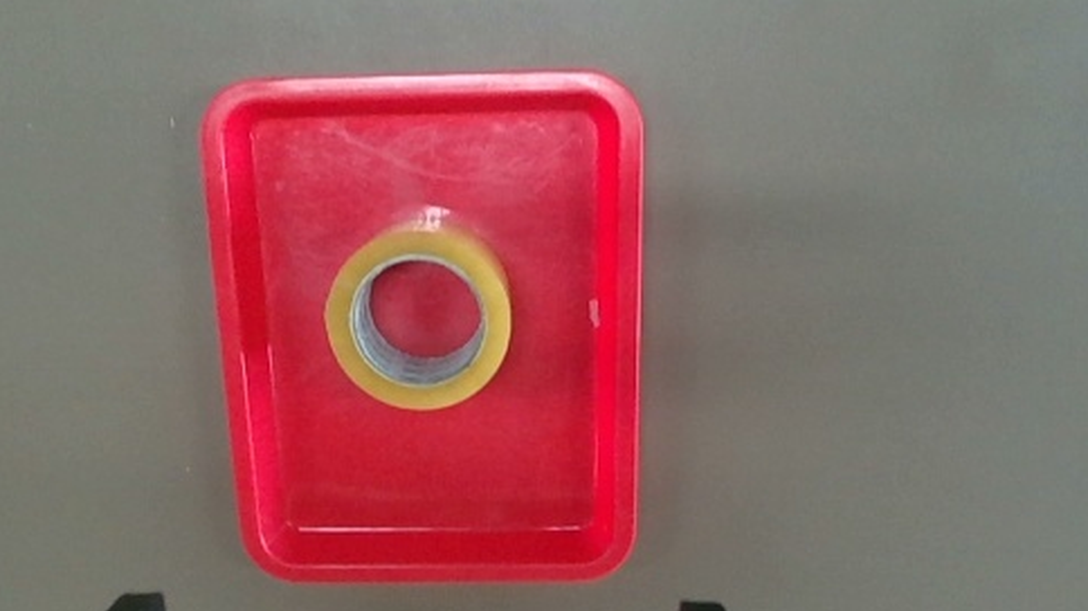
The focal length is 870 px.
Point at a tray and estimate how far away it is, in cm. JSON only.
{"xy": [243, 504], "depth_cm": 58.4}
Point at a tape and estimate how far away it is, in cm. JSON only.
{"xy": [421, 317], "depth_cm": 57.5}
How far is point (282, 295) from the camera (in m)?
0.574
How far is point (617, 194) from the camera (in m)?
0.534
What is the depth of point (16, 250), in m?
0.574
